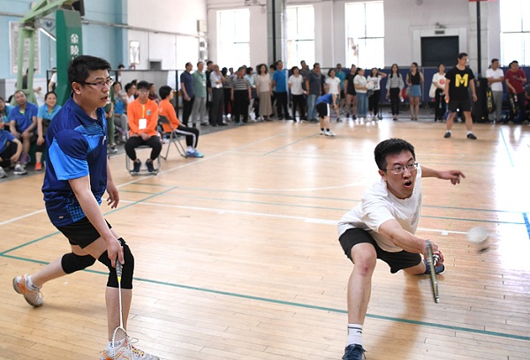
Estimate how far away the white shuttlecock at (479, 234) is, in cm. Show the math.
Endpoints: (466, 234), (489, 234)
Physical size ≈ 11.6 cm
Size in pixels = 489 − 466 = 23 px
Focal length ≈ 600 px
Distance = focal length × physical size ÷ size in pixels = 600 × 11.6 ÷ 23 = 302.6 cm
